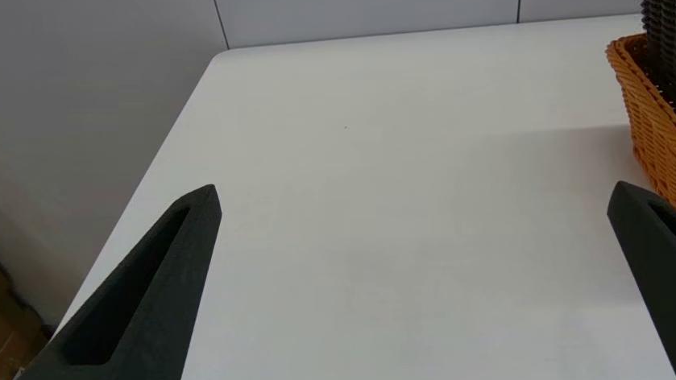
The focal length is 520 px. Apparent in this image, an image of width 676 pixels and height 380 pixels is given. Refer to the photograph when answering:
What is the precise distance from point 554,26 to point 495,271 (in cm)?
44.6

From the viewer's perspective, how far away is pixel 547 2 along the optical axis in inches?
26.21

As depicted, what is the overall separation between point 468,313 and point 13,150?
32.26 inches

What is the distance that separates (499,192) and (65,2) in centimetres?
61.1

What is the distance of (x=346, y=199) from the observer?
445 mm

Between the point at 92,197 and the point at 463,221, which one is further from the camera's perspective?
the point at 92,197

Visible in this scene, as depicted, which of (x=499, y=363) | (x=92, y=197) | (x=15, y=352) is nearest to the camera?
(x=499, y=363)

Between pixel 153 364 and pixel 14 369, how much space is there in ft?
4.042

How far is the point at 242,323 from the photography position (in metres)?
0.356

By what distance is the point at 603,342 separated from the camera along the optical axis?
30.0cm

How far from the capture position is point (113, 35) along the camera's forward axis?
73.3cm

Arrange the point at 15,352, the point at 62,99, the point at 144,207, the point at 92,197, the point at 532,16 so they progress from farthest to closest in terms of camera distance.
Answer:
the point at 15,352 > the point at 92,197 > the point at 62,99 > the point at 532,16 > the point at 144,207

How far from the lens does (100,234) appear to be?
0.979 m

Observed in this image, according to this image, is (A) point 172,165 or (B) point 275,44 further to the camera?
(B) point 275,44

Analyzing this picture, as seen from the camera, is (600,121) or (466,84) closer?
(600,121)

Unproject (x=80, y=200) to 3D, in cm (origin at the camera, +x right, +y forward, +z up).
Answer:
(-43.8, 93.1, -2.1)

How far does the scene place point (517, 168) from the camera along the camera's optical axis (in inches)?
17.61

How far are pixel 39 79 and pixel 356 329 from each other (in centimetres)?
67.3

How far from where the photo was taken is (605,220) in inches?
15.05

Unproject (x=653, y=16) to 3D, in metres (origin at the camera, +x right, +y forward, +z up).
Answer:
(0.225, 0.357, 0.124)

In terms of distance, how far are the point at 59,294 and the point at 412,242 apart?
0.964 meters

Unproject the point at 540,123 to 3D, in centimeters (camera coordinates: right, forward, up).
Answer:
(19.8, 49.7, 6.5)

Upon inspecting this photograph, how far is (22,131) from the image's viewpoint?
84.9cm
